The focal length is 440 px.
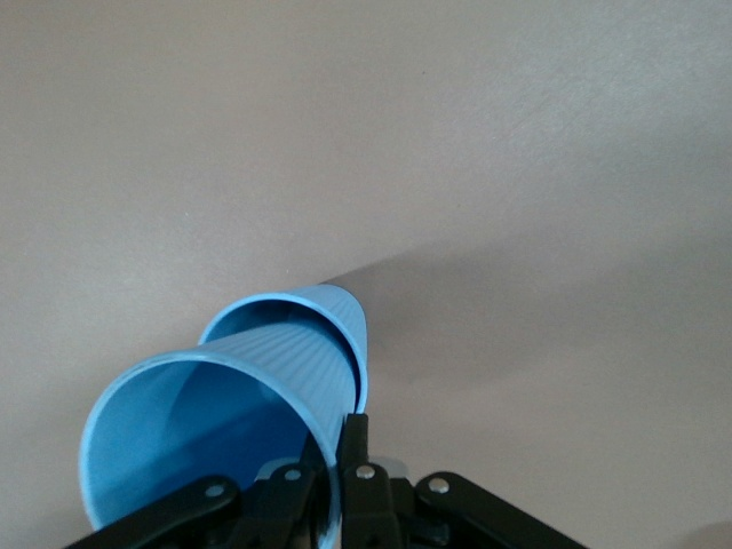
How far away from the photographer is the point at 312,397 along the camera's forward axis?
0.450ft

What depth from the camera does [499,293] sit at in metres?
0.293

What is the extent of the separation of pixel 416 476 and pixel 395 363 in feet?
0.282

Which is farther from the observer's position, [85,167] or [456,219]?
[85,167]

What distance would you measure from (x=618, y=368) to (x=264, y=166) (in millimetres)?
272

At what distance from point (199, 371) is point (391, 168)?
174 millimetres

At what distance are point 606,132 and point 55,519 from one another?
0.505 m

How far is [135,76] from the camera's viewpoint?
0.302 meters

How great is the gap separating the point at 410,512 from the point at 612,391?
0.788 ft

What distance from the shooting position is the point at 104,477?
14.2 cm

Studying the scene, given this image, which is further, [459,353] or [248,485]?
[459,353]

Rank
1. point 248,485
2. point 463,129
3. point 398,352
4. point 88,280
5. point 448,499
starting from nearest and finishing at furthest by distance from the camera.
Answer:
point 448,499 < point 248,485 < point 463,129 < point 398,352 < point 88,280

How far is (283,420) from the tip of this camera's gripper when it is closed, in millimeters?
70

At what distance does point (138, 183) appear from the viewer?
12.31 inches

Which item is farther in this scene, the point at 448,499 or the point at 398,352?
the point at 398,352

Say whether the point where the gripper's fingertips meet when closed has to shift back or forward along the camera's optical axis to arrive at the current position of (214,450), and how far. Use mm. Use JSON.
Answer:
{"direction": "forward", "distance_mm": 26}

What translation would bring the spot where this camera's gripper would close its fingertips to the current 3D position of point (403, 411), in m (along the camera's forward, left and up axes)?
(0.148, -0.035, -0.035)

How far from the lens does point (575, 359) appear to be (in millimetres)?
293

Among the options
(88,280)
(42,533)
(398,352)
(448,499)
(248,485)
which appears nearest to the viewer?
(448,499)

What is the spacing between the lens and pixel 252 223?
0.307 m

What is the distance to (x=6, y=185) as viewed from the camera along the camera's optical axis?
12.77 inches

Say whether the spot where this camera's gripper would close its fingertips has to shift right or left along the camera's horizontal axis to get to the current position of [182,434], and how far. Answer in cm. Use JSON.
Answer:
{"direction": "left", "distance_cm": 6.5}

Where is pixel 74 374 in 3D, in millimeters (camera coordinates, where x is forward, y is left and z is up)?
(340, 228, -76)

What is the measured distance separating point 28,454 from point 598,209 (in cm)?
46.7

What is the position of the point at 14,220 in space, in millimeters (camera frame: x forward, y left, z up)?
(327, 265, 42)

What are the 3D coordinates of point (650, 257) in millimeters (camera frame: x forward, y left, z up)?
(278, -178, 12)

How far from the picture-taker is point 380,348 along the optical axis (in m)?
0.307
